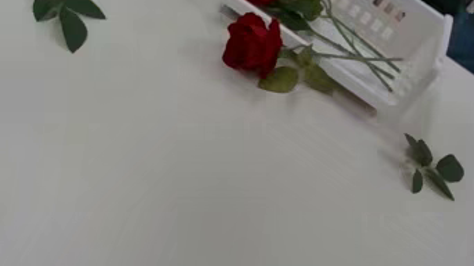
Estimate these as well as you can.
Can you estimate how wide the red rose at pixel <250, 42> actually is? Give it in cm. 7.1
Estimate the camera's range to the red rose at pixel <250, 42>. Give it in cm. 74.3
